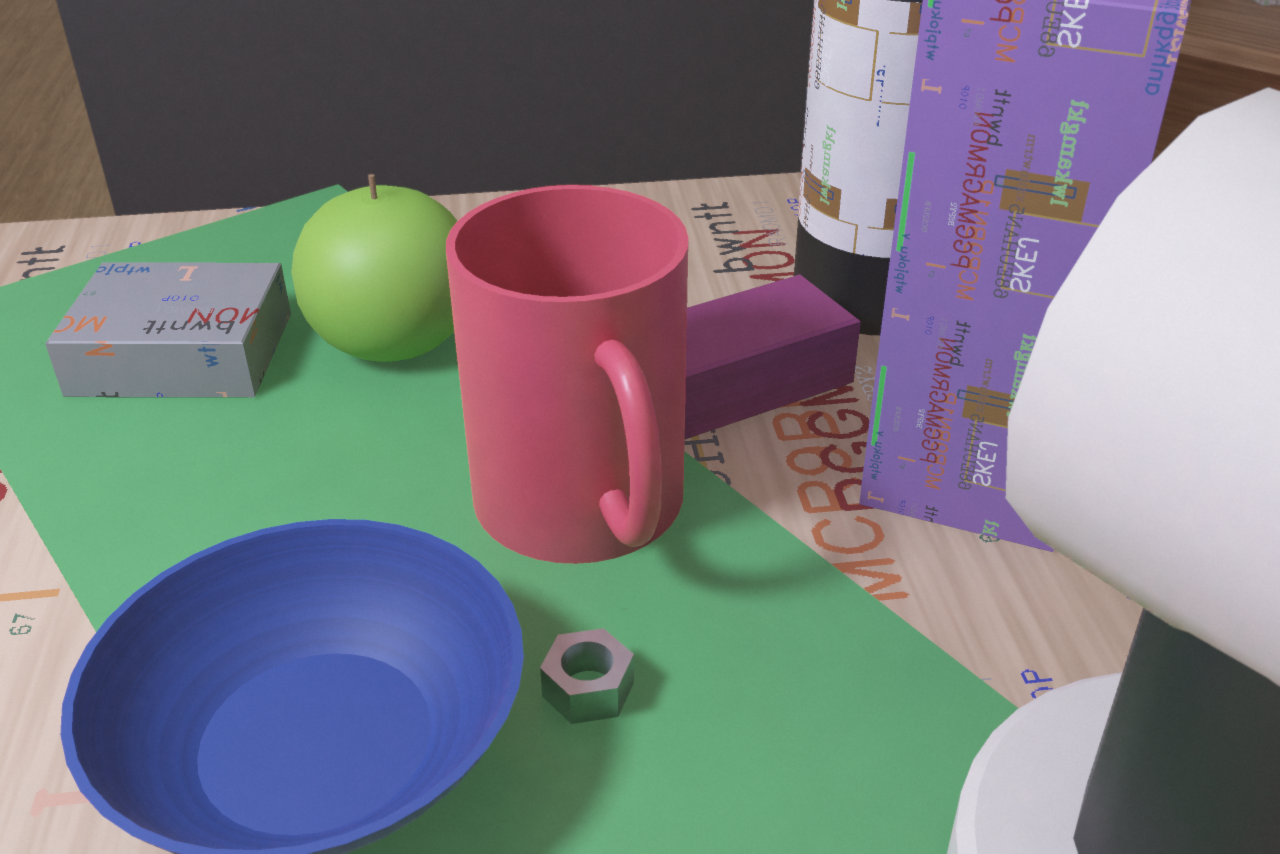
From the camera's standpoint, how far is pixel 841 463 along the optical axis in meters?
0.504

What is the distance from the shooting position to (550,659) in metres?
0.402

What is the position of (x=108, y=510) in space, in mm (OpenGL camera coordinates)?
(-199, -31, -482)

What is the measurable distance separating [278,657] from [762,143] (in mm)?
644

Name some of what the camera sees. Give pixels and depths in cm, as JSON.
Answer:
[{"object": "bowl", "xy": [293, 690], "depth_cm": 40.5}, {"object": "box", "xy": [171, 330], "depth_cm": 53.0}]

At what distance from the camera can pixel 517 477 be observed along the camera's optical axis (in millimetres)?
439

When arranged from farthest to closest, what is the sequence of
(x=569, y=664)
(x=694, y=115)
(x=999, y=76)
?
(x=694, y=115), (x=569, y=664), (x=999, y=76)

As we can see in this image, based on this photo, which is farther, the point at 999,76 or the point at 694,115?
the point at 694,115

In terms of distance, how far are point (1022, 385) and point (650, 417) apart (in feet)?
0.520

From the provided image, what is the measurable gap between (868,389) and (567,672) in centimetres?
20.3

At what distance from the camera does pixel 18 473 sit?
1.640ft

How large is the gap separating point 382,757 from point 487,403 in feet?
0.388

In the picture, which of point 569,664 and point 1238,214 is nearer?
point 1238,214

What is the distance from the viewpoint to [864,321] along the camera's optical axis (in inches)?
22.64

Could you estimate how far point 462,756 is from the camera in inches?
14.38

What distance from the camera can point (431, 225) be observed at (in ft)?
1.730

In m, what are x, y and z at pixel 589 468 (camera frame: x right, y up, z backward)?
(-0.017, -0.014, -0.432)

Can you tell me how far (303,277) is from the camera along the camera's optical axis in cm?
52.6
